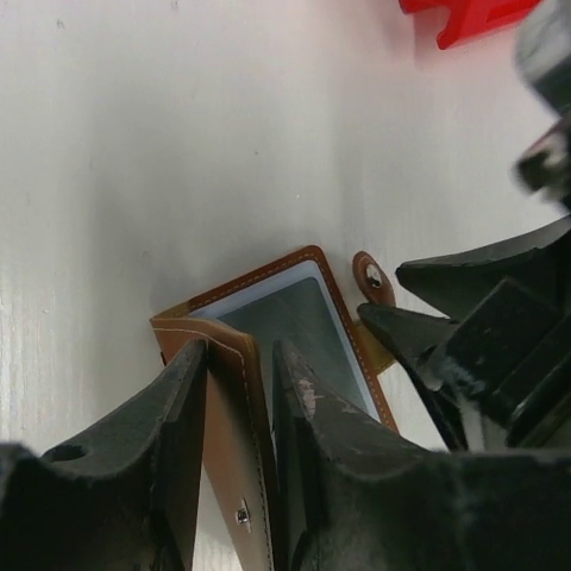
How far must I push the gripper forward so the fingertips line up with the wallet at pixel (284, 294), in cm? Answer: 5
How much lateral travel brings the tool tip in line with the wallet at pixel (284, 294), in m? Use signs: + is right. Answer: 0.02
